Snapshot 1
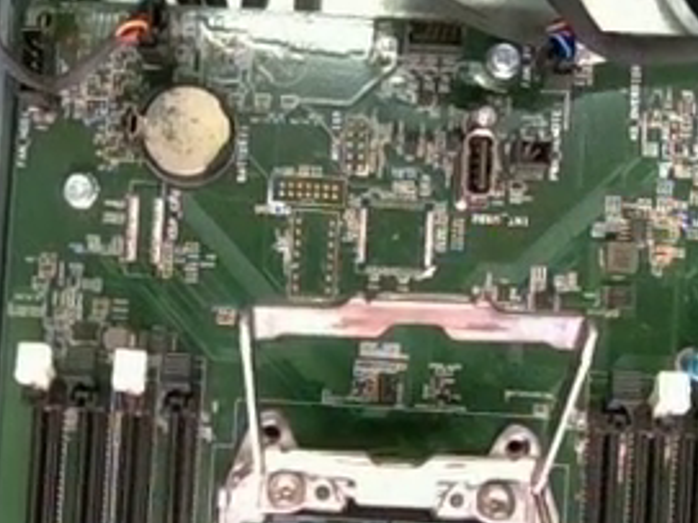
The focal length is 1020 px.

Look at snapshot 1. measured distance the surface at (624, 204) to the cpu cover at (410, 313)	55 mm
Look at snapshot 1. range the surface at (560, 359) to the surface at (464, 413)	25 mm
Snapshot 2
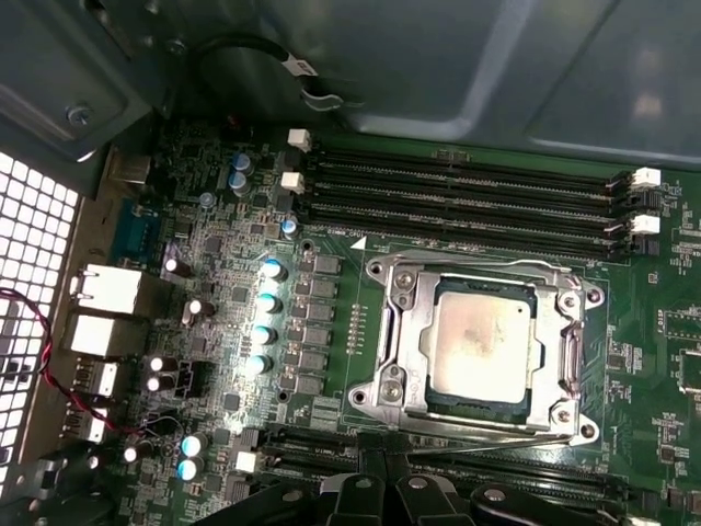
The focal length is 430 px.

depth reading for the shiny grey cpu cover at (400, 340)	181 mm
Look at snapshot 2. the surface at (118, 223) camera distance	188 mm
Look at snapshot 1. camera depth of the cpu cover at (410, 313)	230 mm
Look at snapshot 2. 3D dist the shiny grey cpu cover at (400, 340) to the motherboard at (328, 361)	32 mm
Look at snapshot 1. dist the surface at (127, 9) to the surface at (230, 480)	110 mm
